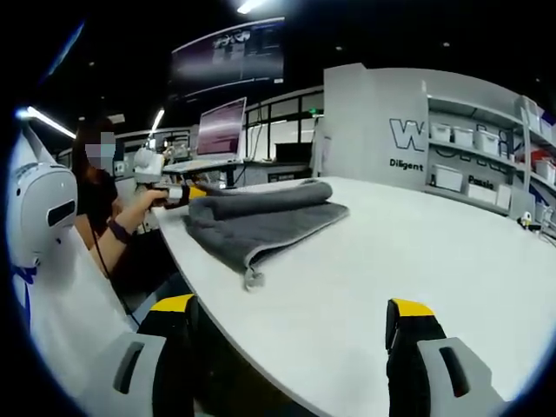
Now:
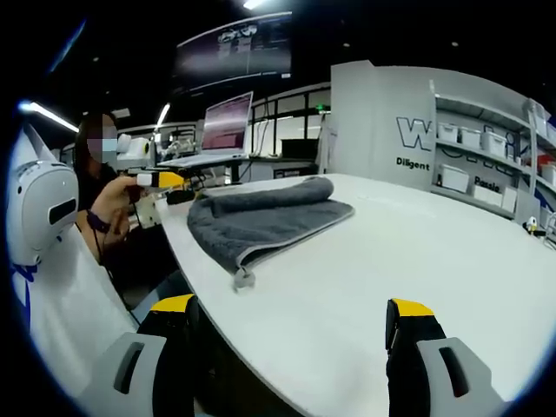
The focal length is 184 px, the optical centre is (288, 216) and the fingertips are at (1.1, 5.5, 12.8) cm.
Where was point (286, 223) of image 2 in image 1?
[287, 224]
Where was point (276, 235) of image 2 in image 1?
[280, 236]
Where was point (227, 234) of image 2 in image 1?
[230, 236]
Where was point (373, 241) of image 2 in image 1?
[369, 240]
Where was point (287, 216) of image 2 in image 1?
[288, 218]
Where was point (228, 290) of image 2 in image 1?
[238, 289]
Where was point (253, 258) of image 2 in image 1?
[259, 258]
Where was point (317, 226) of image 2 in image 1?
[316, 226]
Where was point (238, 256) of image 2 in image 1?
[245, 256]
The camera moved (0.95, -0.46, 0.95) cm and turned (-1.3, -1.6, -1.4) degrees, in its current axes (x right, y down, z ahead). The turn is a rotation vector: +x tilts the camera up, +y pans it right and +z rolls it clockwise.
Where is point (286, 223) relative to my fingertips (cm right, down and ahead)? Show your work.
Match in image 1: (287, 224)
Lens distortion: small
Corrected for the turn = (287, 224) rotated by (1.3, 1.6, 1.4) degrees = (292, 220)
Parallax in x = 292 - 286 = 6 px, too small to triangulate
Estimated depth ≈ 34.5 cm
Right of the camera = (x - centre x) × depth / focal length = (286 - 288) × 34.5 / 184 = -0.4 cm
Down from the camera = (y - centre y) × depth / focal length = (223 - 216) × 34.5 / 184 = 1.3 cm
From the fingertips = (right, down, depth) - fingertips = (-0.4, 1.3, 34.5) - (1.1, 5.5, 12.8) = (-1.5, -4.2, 21.7) cm
Between the fingers? no
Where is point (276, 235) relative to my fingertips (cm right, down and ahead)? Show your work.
Match in image 1: (280, 236)
Lens distortion: small
Corrected for the turn = (280, 236) rotated by (1.3, 1.6, 1.4) degrees = (285, 232)
Parallax in x = 285 - 276 = 9 px, too small to triangulate
Estimated depth ≈ 29.0 cm
Right of the camera = (x - centre x) × depth / focal length = (276 - 288) × 29.0 / 184 = -1.9 cm
Down from the camera = (y - centre y) × depth / focal length = (235 - 216) × 29.0 / 184 = 3.0 cm
From the fingertips = (right, down, depth) - fingertips = (-1.9, 3.0, 29.0) - (1.1, 5.5, 12.8) = (-3.0, -2.5, 16.2) cm
Between the fingers? no
